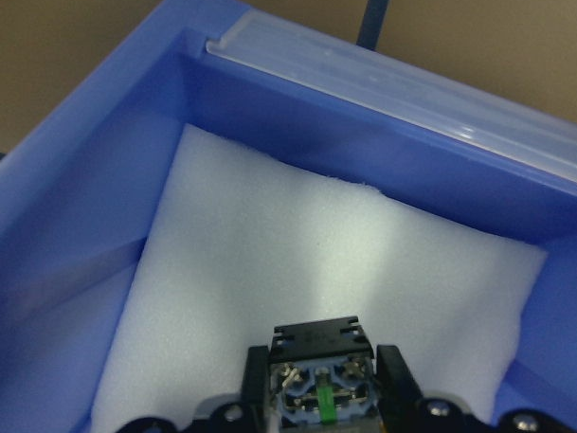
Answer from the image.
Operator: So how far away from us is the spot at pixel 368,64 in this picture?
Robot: The spot at pixel 368,64 sits about 16.4 cm away.
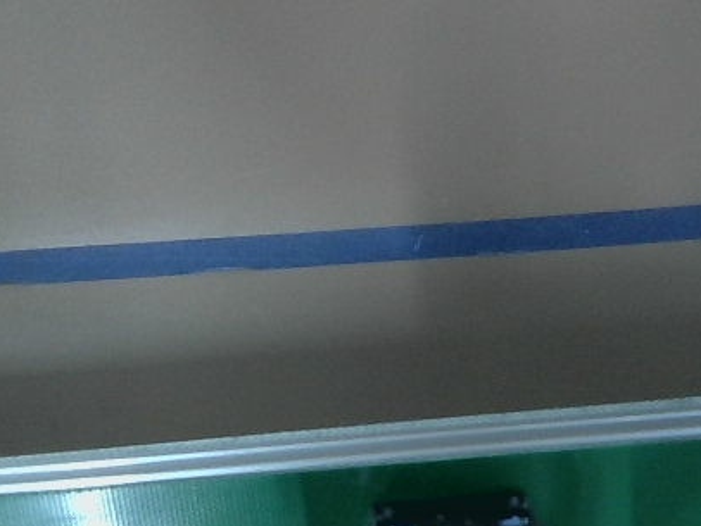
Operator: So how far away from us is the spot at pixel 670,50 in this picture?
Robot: The spot at pixel 670,50 sits about 22.9 cm away.
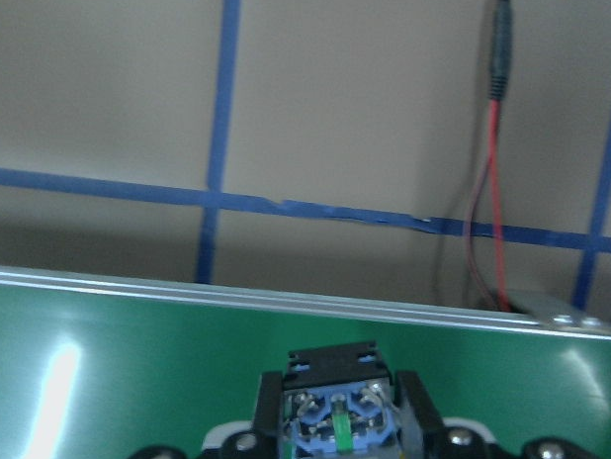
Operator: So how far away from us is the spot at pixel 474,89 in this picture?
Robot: The spot at pixel 474,89 sits about 27.2 cm away.
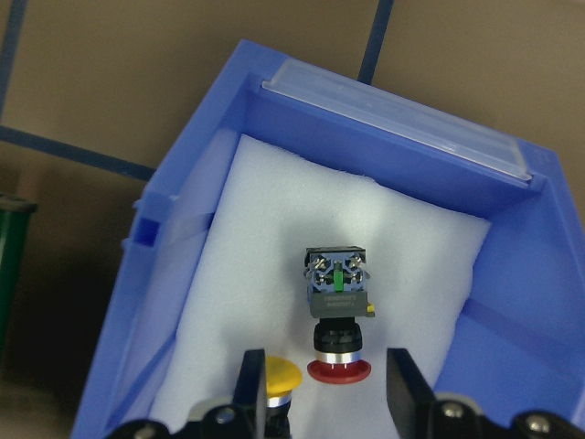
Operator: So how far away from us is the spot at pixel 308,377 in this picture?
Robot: The spot at pixel 308,377 sits about 27.8 cm away.
